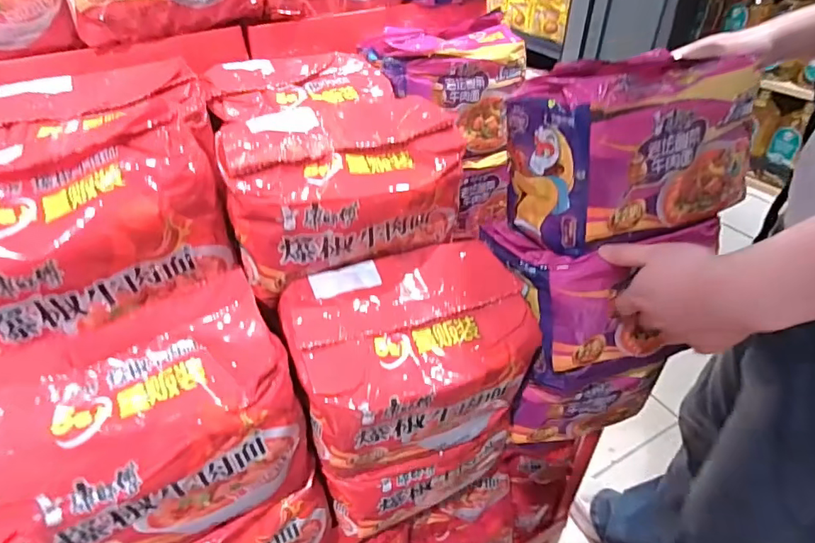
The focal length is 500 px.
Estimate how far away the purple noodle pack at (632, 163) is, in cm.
45.1
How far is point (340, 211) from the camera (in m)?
0.383
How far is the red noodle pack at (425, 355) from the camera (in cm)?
44.8
